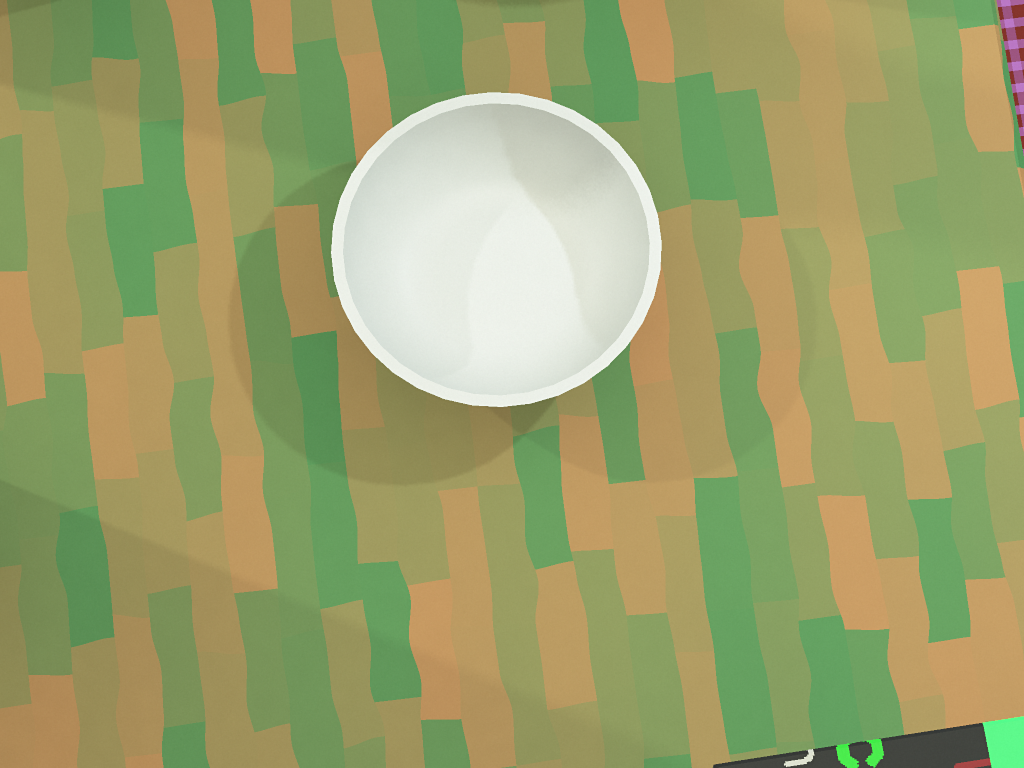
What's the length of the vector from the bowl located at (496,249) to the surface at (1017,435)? 142 mm
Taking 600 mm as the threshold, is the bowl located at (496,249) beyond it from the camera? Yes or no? Yes
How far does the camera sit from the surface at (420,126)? 971 mm
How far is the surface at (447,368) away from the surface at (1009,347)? 145 mm
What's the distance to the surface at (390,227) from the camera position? 979 mm
